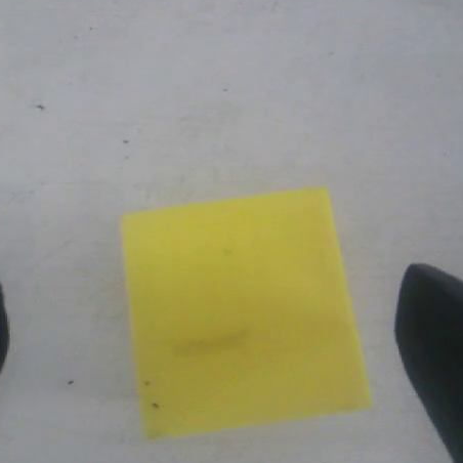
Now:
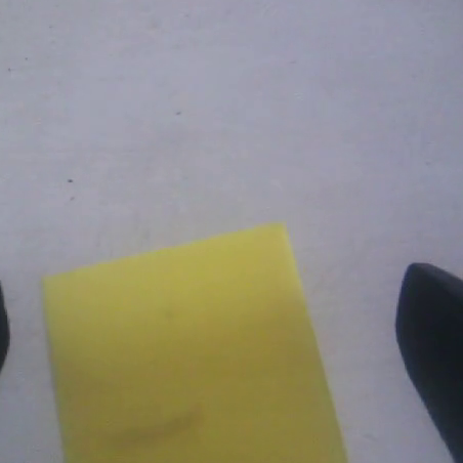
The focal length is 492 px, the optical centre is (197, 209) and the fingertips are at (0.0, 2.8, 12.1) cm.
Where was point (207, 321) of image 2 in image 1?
[258, 260]
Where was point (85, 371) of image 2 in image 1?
[155, 291]
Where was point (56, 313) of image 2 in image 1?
[132, 244]
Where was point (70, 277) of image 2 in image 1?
[142, 217]
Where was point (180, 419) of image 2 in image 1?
[232, 336]
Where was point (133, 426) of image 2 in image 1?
[194, 338]
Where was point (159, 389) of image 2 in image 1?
[216, 310]
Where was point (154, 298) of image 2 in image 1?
[214, 238]
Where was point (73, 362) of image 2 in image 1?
[145, 284]
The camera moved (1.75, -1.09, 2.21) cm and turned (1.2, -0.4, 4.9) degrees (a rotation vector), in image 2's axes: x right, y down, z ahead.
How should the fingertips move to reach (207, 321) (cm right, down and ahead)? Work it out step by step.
Match in image 1: (258, 260)
Lens distortion: small
Without the rotation = (258, 260) rotated by (-1.2, 0.4, -4.9) degrees = (266, 265)
Parallax in x = 266 - 207 = 59 px
Pixels from centre = 266 - 197 = 69 px
Depth = (focal length × move right - pixels from centre × move ahead) / parallax = (492 × 1.75 - 69 × 2.21) / 59 = (861 - 152.49) / 59 = 708.51 / 59 = 12.0 cm
Right of the camera = (x - centre x) × depth / focal length = (207 - 197) × 12.0 / 492 = 0.2 cm
Down from the camera = (y - centre y) × depth / focal length = (321 - 209) × 12.0 / 492 = 2.7 cm
Offset = (right, down, depth) - fingertips = (0.2, 2.7, 12.0) - (0.0, 2.8, 12.1) = (0.2, -0.1, -0.1) cm
Between the fingers? yes
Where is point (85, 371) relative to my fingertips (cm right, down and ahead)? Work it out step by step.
Match in image 1: (155, 291)
Lens distortion: small
Without the rotation = (155, 291) rotated by (-1.2, 0.4, -4.9) degrees = (166, 305)
Parallax in x = 166 - 85 = 81 px
Pixels from centre = 166 - 197 = -31 px
Depth = (focal length × move right - pixels from centre × move ahead) / parallax = (492 × 1.75 - (-31) × 2.21) / 81 = (861 - (-68.51)) / 81 = 929.51 / 81 = 11.5 cm
Right of the camera = (x - centre x) × depth / focal length = (85 - 197) × 11.5 / 492 = -2.6 cm
Down from the camera = (y - centre y) × depth / focal length = (371 - 209) × 11.5 / 492 = 3.8 cm
Offset = (right, down, depth) - fingertips = (-2.6, 3.8, 11.5) - (0.0, 2.8, 12.1) = (-2.6, 1.0, -0.6) cm
Between the fingers? maybe
